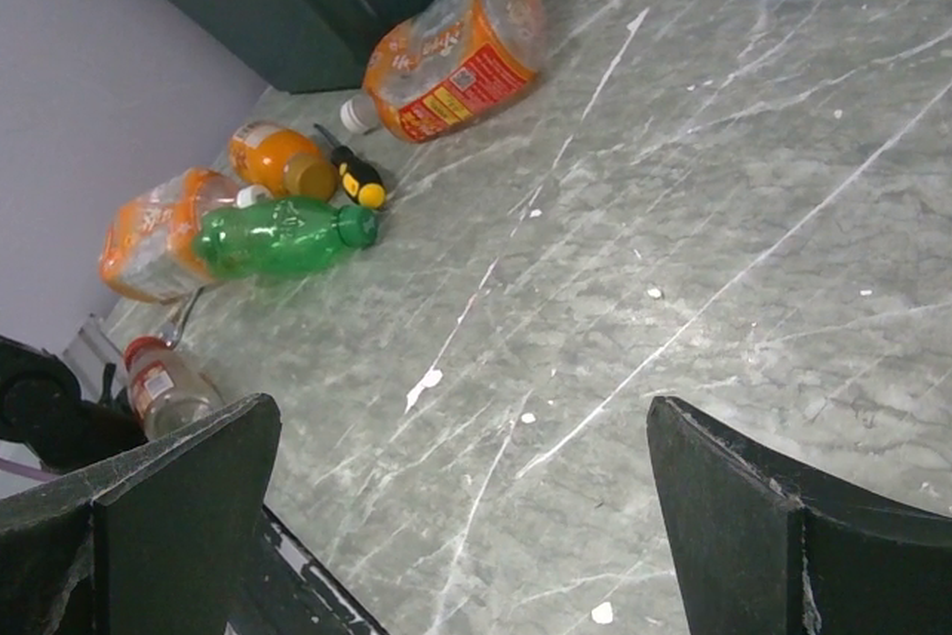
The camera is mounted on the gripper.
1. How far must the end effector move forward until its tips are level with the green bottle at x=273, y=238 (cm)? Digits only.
29
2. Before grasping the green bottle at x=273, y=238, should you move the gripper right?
no
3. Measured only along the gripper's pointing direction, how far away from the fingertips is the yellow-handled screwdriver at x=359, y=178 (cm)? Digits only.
33
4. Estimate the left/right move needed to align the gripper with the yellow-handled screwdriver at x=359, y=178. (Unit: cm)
left 10
